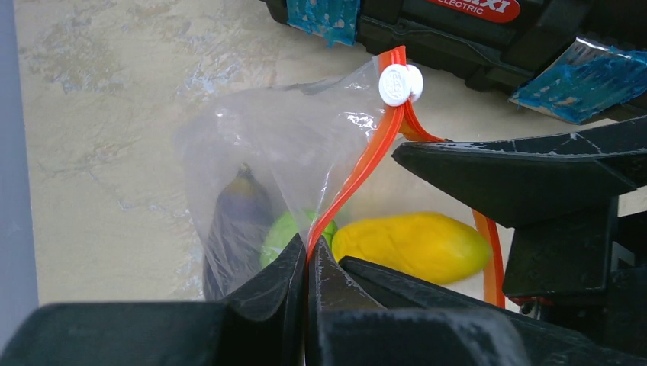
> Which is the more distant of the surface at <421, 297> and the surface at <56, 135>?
surface at <56, 135>
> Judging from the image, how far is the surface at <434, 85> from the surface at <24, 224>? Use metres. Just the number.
0.497
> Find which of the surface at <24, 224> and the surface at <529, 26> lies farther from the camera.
surface at <24, 224>
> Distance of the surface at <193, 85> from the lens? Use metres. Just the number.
0.383
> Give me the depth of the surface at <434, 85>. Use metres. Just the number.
0.374
